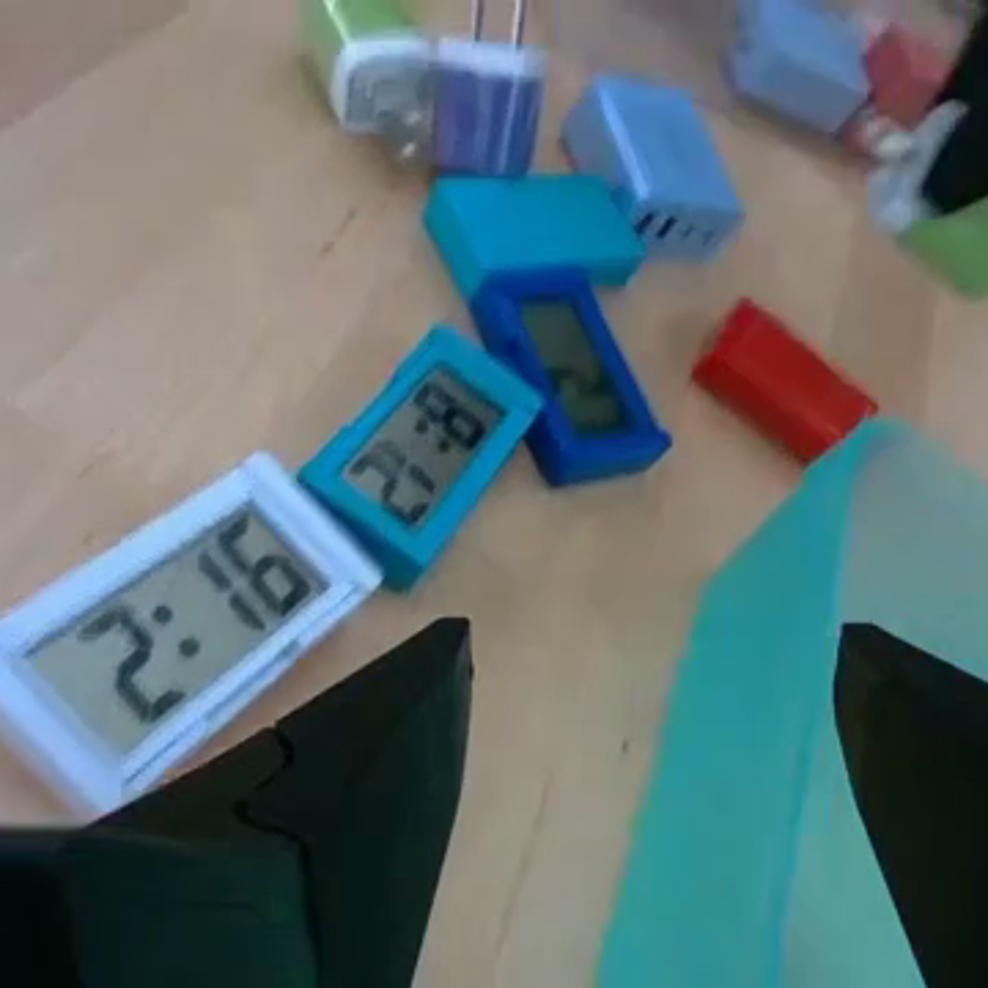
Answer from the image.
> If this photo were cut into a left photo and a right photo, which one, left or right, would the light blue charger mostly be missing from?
Left.
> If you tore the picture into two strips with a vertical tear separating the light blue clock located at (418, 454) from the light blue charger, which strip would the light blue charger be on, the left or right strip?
Right.
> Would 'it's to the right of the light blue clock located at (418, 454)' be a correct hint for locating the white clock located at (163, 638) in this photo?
No.
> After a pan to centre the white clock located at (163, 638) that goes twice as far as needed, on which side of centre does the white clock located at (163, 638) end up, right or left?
Right.
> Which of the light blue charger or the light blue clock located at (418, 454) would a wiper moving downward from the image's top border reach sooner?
The light blue charger.
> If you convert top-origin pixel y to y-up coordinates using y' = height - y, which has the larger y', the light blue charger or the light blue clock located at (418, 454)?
The light blue charger.
